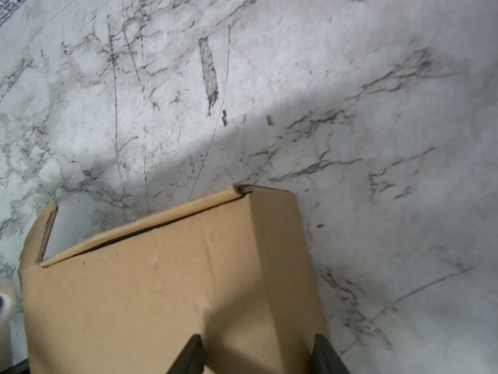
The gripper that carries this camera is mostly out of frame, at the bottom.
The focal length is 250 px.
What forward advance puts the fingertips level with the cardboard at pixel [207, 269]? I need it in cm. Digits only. 1.1
